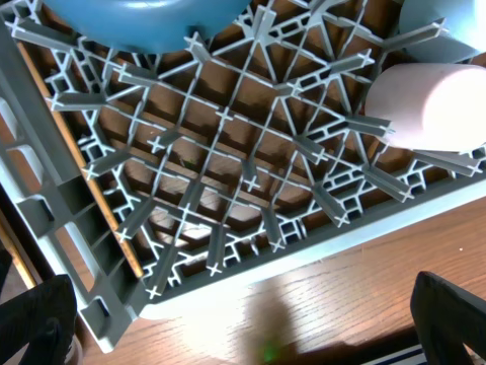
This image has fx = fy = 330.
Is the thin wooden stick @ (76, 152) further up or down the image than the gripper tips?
Up

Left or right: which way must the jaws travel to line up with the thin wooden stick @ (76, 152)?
Left

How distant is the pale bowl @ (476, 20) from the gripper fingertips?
23.7 centimetres

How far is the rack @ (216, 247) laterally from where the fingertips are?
Left 2.7 centimetres

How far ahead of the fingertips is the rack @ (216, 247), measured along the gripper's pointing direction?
17.0 centimetres

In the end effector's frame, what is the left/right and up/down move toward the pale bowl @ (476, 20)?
Right 15.0 centimetres, up 7.8 centimetres

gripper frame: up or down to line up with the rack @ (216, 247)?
Down

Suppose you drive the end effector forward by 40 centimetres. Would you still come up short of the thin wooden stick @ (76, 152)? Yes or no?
No

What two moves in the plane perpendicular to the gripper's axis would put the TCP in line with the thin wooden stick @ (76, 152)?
Left 15.8 centimetres, down 3.1 centimetres

